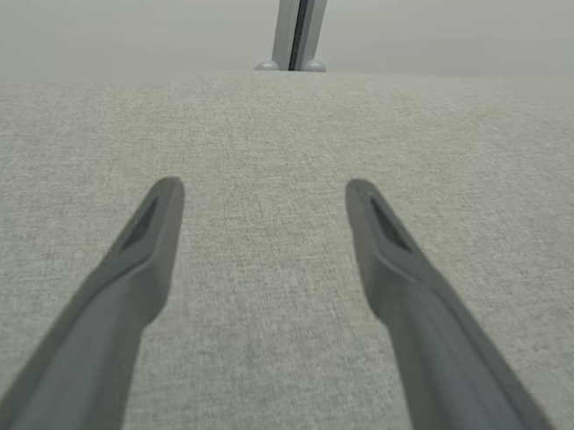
The z-distance from the camera to the point at column 216, row 247 is 18.7 cm.
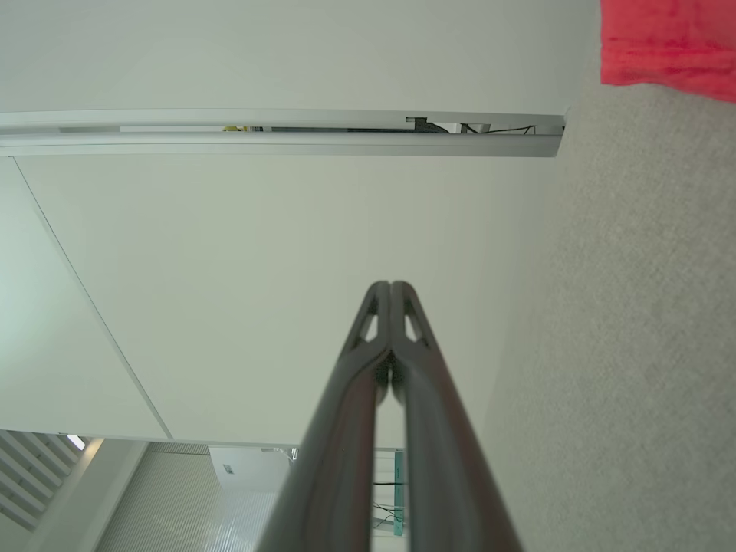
The z-distance from the camera to the point at column 337, row 101 is 62.3 cm.
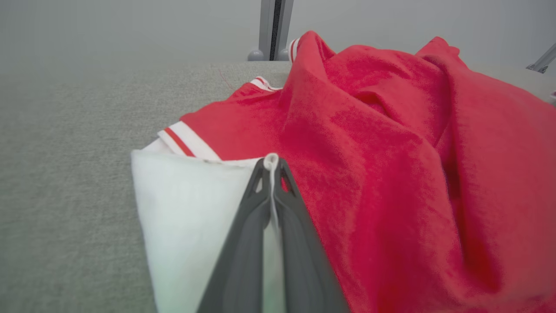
The z-distance from the camera to the point at column 56, row 231 is 9.8 cm.
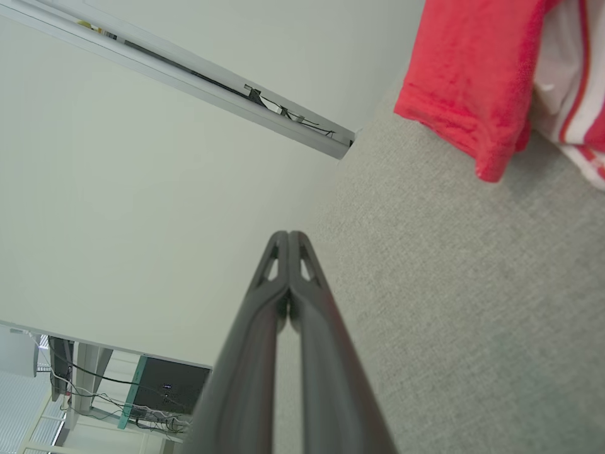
The z-distance from the camera to the garment at column 558, row 69 is 12.0 cm.
